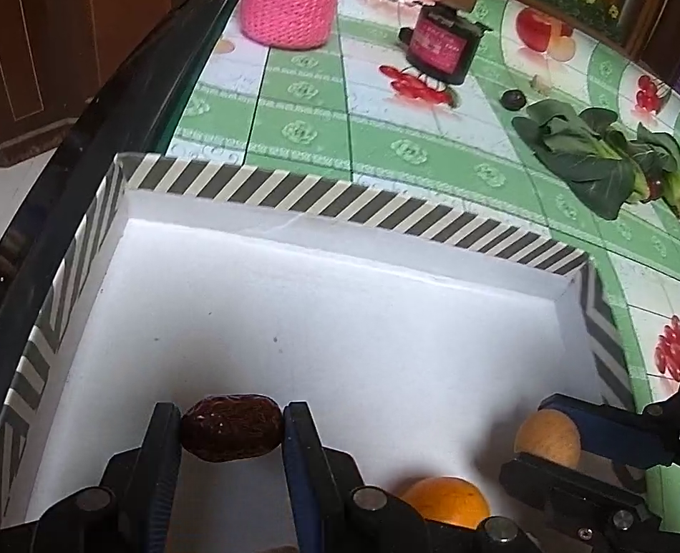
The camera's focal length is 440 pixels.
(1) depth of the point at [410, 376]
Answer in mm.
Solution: It's 170 millimeters away.
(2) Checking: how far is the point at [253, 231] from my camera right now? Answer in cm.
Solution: Roughly 18.4 centimeters.
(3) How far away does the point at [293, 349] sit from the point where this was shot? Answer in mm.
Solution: 163 millimeters, roughly.
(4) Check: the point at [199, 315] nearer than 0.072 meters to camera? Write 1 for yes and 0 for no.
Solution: 0
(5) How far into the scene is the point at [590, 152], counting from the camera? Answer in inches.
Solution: It's roughly 12.2 inches from the lens.
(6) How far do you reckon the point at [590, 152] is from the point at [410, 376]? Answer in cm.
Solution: About 26.9 centimeters.
